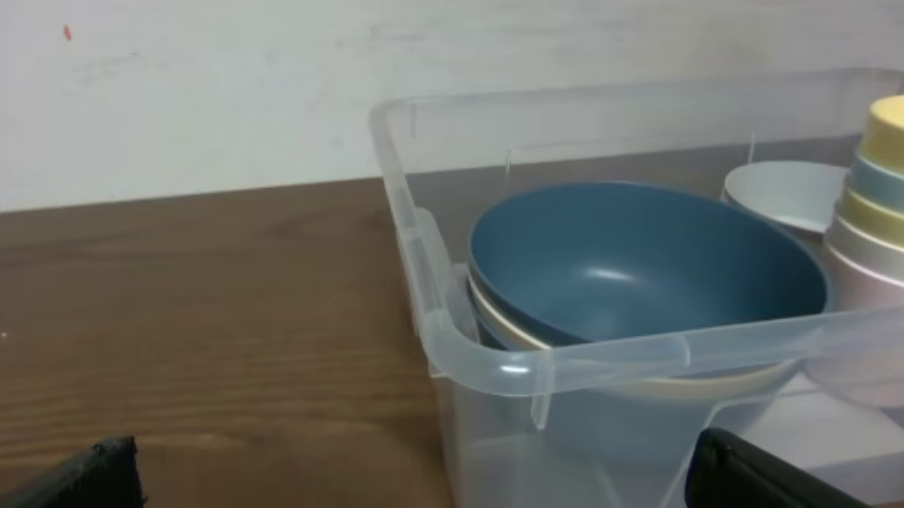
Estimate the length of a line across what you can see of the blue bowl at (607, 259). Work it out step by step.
Actual size ≈ 16.4 cm
Edges: (471, 275), (793, 238)
Apparent size = √((793 − 471)² + (275 − 238)²) = 324 px
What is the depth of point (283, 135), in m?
0.59
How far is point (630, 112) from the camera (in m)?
0.41
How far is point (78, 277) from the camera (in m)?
0.47
